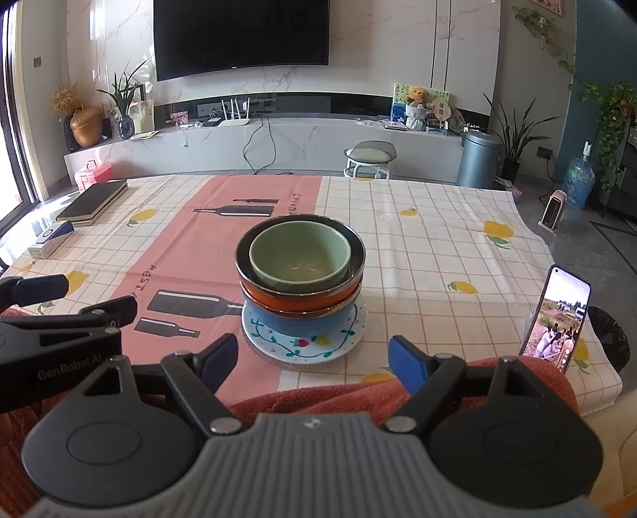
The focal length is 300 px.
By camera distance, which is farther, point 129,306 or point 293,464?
point 129,306

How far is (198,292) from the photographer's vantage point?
0.413 m

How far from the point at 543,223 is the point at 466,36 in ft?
4.359

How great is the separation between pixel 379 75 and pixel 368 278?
1777 millimetres

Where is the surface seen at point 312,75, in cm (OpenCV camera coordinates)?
(-1.2, -126.3, 167.8)

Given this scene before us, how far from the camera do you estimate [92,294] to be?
0.399 metres

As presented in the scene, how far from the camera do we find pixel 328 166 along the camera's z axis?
5.987 ft

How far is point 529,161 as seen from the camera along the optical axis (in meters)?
1.828

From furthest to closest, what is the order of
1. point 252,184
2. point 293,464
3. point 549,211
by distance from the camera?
point 549,211, point 252,184, point 293,464

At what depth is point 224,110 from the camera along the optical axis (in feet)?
5.973

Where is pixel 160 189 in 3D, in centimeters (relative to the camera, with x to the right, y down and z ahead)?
(-41.1, -21.2, 70.9)

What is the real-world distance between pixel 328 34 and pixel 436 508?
1996mm

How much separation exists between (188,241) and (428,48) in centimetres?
193.9

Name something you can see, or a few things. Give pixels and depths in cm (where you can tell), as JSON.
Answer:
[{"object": "red towel", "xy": [359, 393]}, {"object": "white painted plate", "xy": [306, 346], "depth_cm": 31.7}, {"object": "phone", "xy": [558, 318], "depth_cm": 27.4}, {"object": "green bowl", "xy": [301, 254], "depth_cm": 32.8}, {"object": "blue bowl", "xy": [297, 325], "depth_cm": 28.1}, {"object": "orange bowl", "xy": [301, 298], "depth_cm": 25.9}]

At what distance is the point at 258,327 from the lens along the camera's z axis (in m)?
0.334

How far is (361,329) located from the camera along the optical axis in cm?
33.5

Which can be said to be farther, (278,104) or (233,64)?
(278,104)

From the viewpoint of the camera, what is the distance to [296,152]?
1783mm
